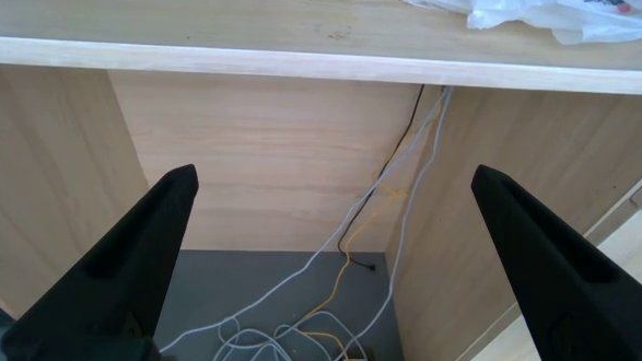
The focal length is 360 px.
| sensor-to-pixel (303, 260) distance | 118 cm. |
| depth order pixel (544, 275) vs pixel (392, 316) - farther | Pixel (392, 316). |
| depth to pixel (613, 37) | 26 cm. |
